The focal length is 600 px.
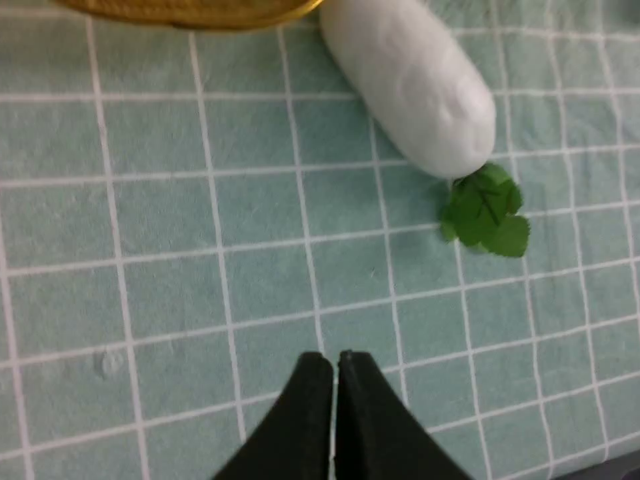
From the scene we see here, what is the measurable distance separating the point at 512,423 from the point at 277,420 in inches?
12.46

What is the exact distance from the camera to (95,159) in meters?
0.28

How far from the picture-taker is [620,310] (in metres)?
0.41

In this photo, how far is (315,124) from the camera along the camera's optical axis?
32.5cm

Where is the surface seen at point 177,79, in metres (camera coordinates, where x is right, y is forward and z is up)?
(-0.070, 0.298, 0.079)

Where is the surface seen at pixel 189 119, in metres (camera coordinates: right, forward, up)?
(-0.064, 0.298, 0.059)

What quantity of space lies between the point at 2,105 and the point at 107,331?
0.11 metres

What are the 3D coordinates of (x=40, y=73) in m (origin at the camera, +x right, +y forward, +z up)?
(-0.126, 0.274, 0.075)

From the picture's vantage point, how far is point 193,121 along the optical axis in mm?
299

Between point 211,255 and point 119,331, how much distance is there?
0.181 ft

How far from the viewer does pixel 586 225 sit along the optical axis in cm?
39.7

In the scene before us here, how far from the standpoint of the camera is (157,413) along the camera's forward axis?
28.3 centimetres

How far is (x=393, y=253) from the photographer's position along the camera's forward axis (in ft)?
1.11

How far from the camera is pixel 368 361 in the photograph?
4.34 inches

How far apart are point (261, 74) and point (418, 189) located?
10.9 cm

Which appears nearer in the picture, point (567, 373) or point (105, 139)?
point (105, 139)

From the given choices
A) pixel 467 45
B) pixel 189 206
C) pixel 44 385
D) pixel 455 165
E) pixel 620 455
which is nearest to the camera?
pixel 44 385

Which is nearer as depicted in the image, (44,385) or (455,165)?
(44,385)

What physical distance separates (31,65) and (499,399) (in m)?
0.31

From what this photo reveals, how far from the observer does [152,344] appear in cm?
28.4

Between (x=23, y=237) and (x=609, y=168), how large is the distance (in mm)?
359

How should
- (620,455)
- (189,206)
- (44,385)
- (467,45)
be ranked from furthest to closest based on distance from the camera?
(620,455) > (467,45) > (189,206) > (44,385)

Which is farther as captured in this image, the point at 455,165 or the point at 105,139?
the point at 455,165
